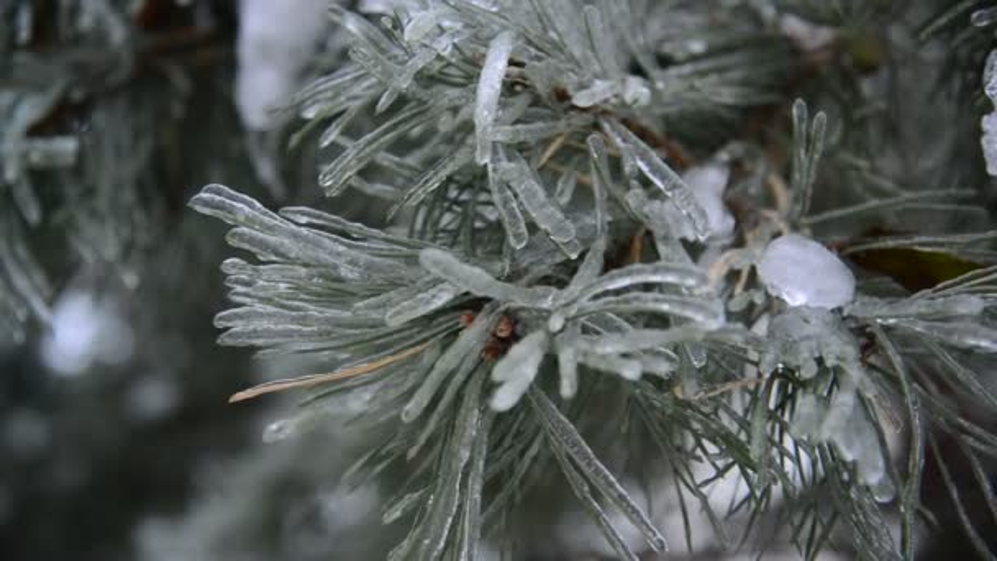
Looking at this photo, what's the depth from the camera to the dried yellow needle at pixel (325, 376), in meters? About 0.30 m.
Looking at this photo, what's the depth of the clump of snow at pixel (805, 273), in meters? About 0.32 m.
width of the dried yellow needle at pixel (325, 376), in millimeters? About 2 mm.
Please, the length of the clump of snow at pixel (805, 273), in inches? About 1 in.
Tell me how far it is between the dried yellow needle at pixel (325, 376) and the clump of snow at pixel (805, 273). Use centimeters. About 11 cm.
